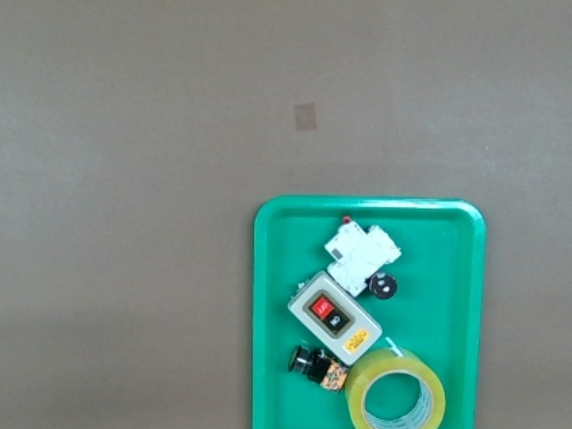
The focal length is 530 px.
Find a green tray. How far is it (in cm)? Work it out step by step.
Location: (272, 348)
Endpoints: (252, 336), (480, 336)
Apparent size = 480 - 252 = 228 px
Actual size ≈ 26.6 cm
Depth = focal length * actual size / apparent size = 530 * 26.6 / 228 = 61.8 cm
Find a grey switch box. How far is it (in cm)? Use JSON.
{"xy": [336, 317], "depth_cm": 58.1}
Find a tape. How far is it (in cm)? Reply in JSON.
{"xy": [398, 406], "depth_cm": 64.8}
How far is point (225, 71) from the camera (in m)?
0.600
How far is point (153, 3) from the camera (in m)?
0.590
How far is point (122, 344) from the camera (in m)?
0.641
